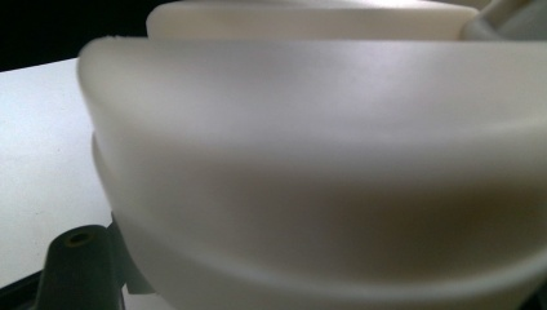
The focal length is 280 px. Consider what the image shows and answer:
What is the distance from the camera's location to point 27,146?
8.34 inches

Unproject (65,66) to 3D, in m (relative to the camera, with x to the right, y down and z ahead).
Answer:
(-0.262, -0.111, 0.350)

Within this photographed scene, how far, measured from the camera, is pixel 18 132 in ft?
0.74

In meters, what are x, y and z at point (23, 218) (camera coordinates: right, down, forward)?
(-0.141, 0.036, 0.157)

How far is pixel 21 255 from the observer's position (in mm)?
140

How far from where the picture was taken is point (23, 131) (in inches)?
9.01

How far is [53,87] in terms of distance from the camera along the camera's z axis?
0.30m

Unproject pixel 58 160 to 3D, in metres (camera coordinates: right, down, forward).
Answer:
(-0.153, 0.004, 0.199)

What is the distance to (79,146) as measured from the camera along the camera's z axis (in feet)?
0.70

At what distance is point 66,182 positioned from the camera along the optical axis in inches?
7.14

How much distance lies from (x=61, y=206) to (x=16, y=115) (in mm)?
148

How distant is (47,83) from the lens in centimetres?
30.7

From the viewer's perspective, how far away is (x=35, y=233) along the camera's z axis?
0.15m
